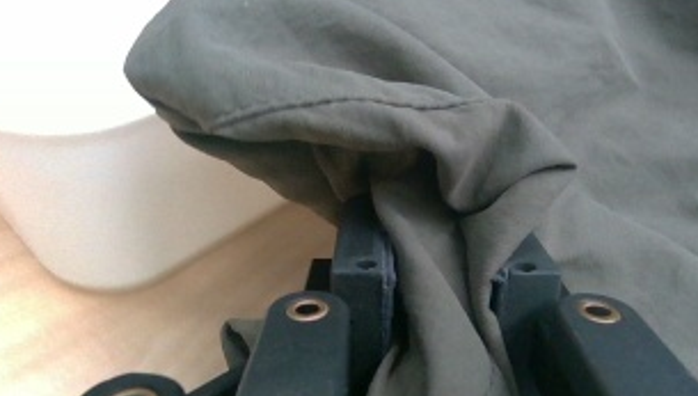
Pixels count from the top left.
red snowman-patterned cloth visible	nope
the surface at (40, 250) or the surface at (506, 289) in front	the surface at (506, 289)
